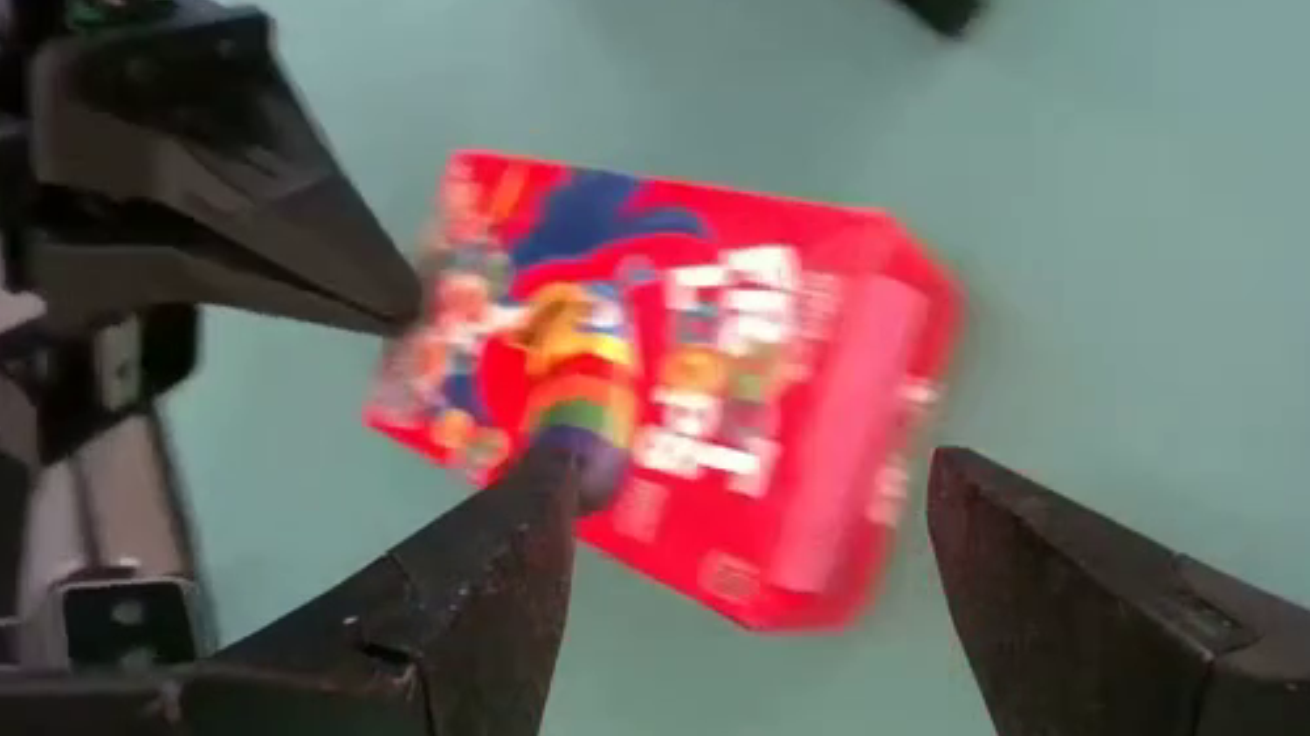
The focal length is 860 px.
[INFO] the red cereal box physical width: 7.3 cm
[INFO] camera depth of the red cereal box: 16.5 cm
